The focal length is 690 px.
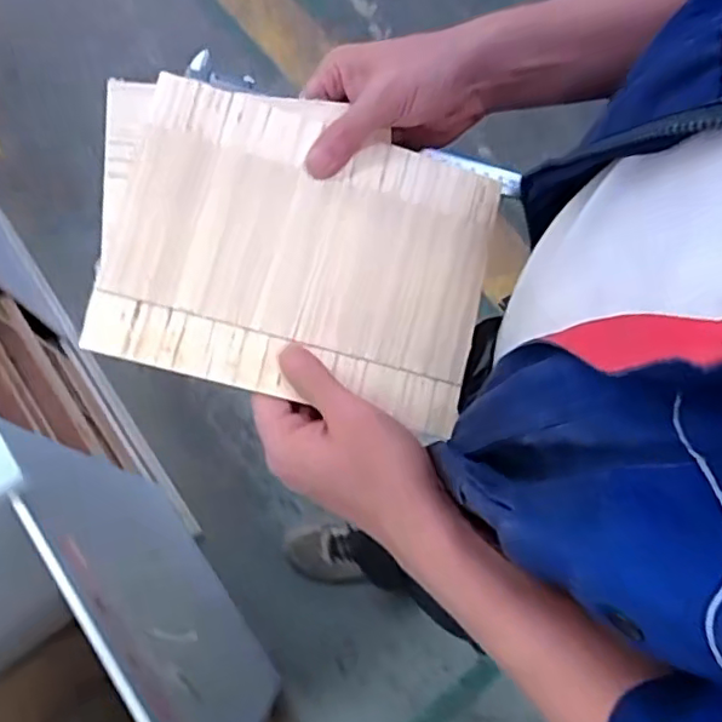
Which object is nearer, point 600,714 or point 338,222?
point 600,714

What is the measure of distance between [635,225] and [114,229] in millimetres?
286

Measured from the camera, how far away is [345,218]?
1.422 ft

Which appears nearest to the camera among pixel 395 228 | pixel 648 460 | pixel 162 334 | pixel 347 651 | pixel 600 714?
pixel 648 460

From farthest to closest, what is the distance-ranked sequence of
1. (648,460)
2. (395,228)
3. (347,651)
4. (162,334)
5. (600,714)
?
(347,651) → (395,228) → (162,334) → (600,714) → (648,460)

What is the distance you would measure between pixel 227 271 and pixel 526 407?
0.19 m

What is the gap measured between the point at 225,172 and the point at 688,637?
340 millimetres

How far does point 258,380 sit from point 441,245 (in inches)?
5.80

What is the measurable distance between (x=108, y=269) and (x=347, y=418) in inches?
6.42

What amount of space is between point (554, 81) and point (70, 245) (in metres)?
1.49

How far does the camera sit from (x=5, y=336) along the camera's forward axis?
1203mm

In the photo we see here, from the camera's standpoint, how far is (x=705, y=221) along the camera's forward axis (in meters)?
0.27

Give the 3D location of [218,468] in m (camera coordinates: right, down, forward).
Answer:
(-0.311, 0.234, 1.502)

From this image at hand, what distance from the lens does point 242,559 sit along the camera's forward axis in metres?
1.42

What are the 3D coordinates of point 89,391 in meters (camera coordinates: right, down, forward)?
(-0.580, 0.066, 1.466)

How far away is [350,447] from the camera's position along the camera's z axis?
0.39 meters

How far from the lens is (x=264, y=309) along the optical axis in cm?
41.4

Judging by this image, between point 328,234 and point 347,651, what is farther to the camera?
point 347,651

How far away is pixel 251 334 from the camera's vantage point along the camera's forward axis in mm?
409

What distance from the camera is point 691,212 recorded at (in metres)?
0.28

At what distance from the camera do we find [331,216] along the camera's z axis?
431mm

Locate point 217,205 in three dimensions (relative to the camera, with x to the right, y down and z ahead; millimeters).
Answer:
(-87, -94, 416)

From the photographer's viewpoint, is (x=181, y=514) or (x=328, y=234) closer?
(x=328, y=234)
